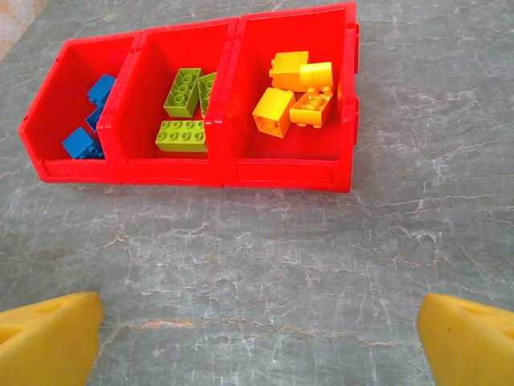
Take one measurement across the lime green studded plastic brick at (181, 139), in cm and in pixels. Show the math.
Real size ≈ 3.5 cm
Edge pixels: (181, 121), (181, 151)
Size in pixels = 151 - 121 = 30 px
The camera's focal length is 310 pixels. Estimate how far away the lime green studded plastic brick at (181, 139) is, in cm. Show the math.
Depth = focal length · real size / size in pixels = 310 · 3.5 / 30 = 36.2 cm
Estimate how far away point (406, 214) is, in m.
0.283
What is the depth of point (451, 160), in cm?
29.3
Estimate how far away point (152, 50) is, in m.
0.368
